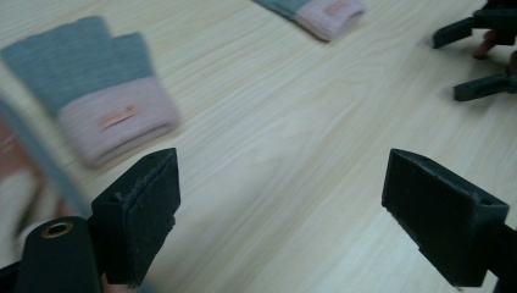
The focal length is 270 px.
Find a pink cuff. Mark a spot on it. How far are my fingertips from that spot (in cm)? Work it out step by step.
Where the fingertips would meet: pixel (281, 164), depth ≈ 11.4 cm
Pink cuff: pixel (121, 116), depth ≈ 20.4 cm
Ahead = object depth − fingertip depth = 20.4 − 11.4 = 9.0 cm
Right of the fingertips ≈ -11.6 cm
Down from the fingertips ≈ -3.1 cm
Total distance = √(ahead² + right² + down²) = √(9.0² + (-11.6)² + (-3.1)²) = 15.0 cm
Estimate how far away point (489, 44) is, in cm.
32.5
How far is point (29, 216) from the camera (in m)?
0.178
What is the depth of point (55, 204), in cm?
18.4
